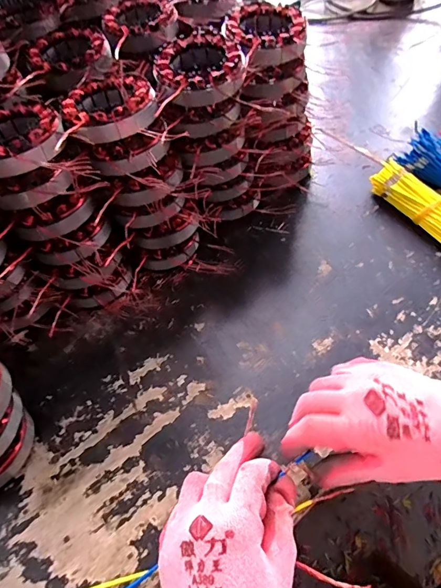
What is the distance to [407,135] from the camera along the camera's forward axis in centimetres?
56.8

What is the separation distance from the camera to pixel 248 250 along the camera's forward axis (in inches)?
19.20

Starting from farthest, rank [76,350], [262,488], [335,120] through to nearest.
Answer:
[335,120] → [76,350] → [262,488]

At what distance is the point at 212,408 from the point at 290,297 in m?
0.153

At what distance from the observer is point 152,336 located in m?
0.425

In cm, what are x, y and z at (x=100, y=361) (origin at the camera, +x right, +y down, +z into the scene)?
(-12.6, 7.0, 41.3)

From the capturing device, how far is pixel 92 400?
0.385 metres

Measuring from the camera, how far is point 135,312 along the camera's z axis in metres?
0.445

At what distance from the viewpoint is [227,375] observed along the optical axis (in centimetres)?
38.9

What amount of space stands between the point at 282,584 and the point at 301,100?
0.448 metres

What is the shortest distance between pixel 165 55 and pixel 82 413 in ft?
1.175

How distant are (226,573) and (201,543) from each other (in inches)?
0.81

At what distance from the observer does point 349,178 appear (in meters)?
0.545

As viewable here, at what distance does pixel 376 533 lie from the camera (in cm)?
76.8

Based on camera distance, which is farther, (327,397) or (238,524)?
(327,397)

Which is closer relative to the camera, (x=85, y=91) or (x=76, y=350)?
(x=85, y=91)

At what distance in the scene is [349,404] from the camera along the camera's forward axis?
10.43 inches

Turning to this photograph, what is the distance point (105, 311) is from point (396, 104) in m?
0.559

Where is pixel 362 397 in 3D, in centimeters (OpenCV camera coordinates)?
(9.4, 6.8, 26.2)

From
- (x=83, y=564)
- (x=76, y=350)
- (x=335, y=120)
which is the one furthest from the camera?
(x=335, y=120)

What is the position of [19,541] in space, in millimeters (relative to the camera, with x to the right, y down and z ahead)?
(-160, 196, 315)

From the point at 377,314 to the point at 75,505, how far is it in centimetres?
33.4

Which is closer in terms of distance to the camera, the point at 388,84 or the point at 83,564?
the point at 83,564
